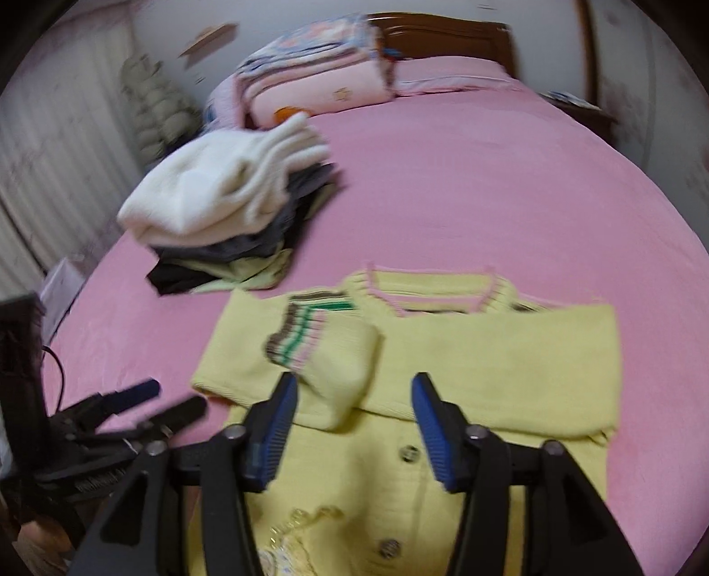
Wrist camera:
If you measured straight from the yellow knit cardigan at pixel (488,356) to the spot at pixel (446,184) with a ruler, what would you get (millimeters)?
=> 298 mm.
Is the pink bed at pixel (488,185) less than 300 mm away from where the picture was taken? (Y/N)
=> N.
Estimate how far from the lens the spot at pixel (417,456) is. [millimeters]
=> 155 mm.
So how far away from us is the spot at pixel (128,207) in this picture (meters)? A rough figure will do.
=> 0.28 m.
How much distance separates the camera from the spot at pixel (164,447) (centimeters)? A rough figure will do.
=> 6 cm.
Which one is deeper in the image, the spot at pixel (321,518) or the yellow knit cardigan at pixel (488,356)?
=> The yellow knit cardigan at pixel (488,356).
